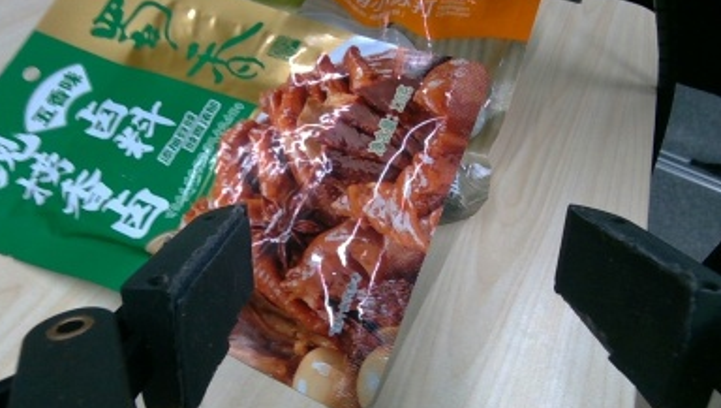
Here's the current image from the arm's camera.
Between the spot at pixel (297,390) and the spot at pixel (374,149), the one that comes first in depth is the spot at pixel (297,390).
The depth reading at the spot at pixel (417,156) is 18.0 cm.
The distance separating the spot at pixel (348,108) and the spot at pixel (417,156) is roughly 3.9 cm.
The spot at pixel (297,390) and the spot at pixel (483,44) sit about 18.8 cm from each other.
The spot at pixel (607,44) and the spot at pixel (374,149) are 26.0 cm apart.
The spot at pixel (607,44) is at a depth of 32.0 cm.
